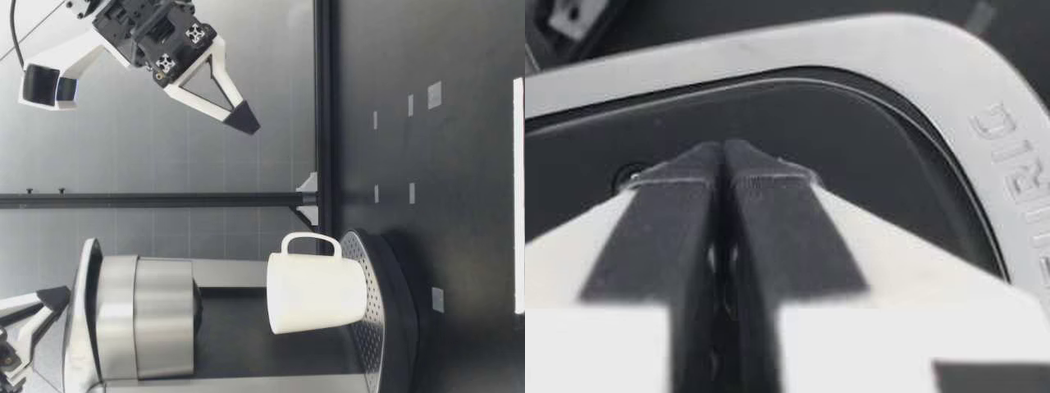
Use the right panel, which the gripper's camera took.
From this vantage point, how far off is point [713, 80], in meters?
It's roughly 0.172 m from the lens.
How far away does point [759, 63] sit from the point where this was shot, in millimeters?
174 mm, roughly.
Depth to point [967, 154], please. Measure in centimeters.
I'd estimate 17.5 cm.
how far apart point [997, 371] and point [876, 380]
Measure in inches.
The distance is about 0.3 in.
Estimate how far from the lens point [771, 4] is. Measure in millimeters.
I'd say 488 mm.
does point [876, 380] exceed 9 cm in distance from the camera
nope
